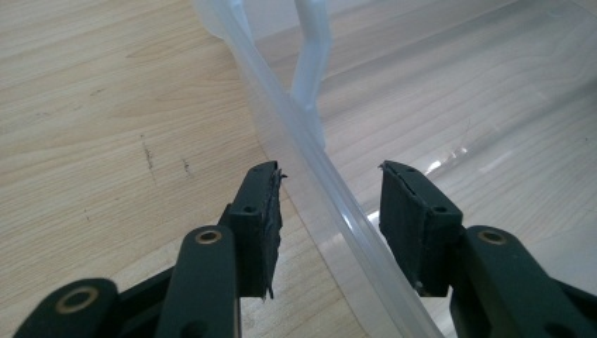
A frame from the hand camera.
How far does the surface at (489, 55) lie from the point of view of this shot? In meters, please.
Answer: 0.241 meters
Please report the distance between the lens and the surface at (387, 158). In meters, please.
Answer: 0.199 meters
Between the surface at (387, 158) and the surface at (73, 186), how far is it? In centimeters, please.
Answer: 20.1 centimeters
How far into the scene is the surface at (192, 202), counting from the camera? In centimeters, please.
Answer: 18.6 centimeters
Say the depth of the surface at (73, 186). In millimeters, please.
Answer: 191 millimeters
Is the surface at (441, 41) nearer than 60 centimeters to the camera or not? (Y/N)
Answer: Y
